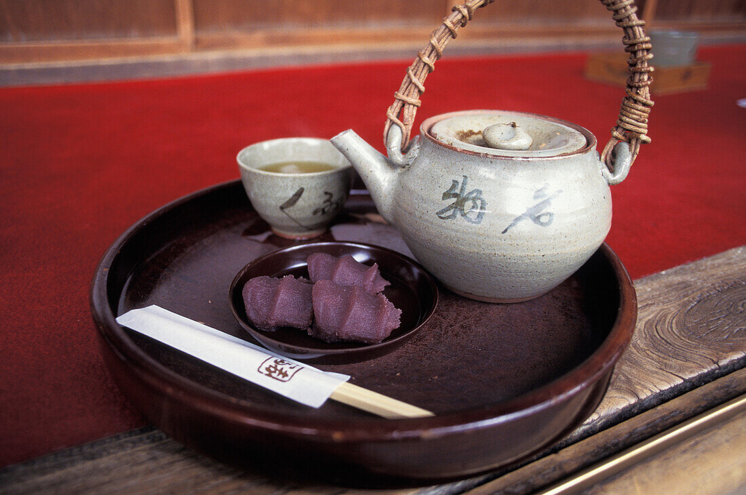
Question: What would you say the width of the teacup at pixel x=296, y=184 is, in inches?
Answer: 3.0in

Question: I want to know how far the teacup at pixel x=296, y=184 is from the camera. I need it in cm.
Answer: 43.1cm

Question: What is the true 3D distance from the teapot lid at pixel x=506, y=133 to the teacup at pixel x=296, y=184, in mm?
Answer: 140mm

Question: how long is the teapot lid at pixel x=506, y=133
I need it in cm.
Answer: 9.0cm

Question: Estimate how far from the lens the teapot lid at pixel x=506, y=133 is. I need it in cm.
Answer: 35.8cm

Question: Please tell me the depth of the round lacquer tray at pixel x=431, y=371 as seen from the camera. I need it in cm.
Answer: 32.7cm

